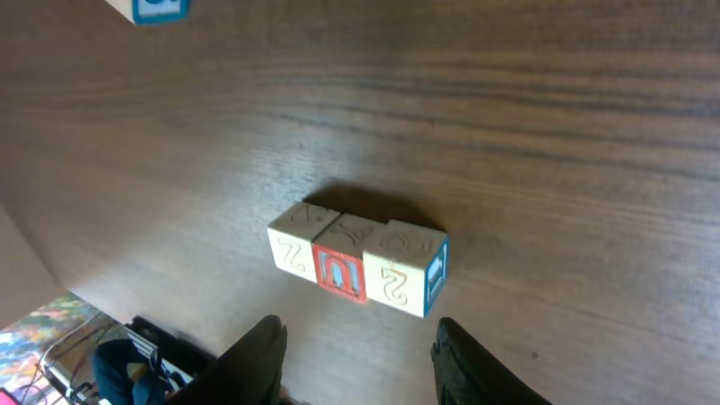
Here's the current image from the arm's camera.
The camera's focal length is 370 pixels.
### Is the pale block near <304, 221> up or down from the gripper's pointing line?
Shift down.

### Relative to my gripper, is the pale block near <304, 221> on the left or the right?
Looks like left.

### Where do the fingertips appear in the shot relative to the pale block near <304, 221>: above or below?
In the shot, the fingertips are below the pale block near <304, 221>.

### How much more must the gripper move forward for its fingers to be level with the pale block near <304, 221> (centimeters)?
Around 10.3 centimeters forward.

